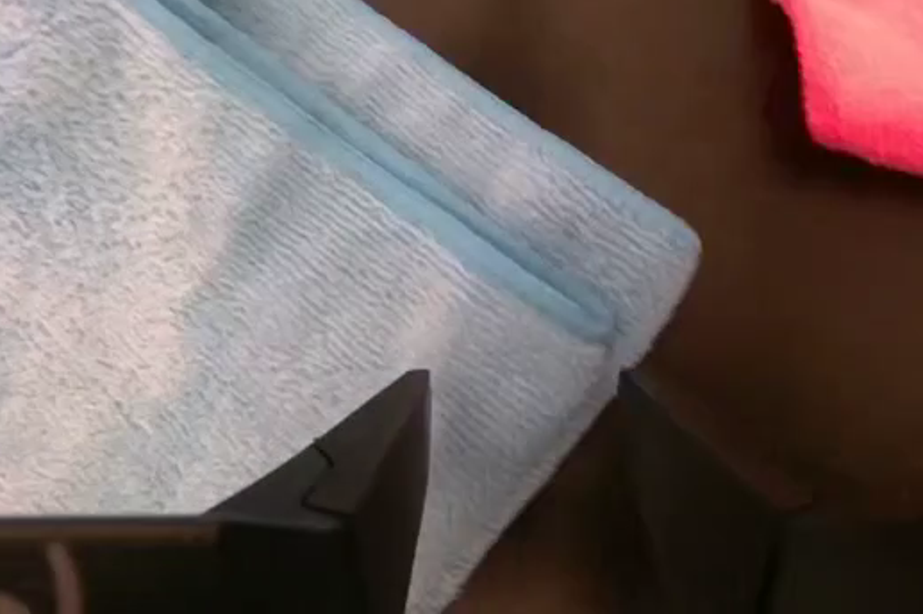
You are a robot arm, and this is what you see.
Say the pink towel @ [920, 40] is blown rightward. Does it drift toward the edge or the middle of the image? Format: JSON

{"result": "the edge"}

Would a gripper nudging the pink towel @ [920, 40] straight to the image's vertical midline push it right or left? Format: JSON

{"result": "left"}

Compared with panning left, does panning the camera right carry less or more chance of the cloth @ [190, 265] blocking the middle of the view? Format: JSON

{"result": "less"}

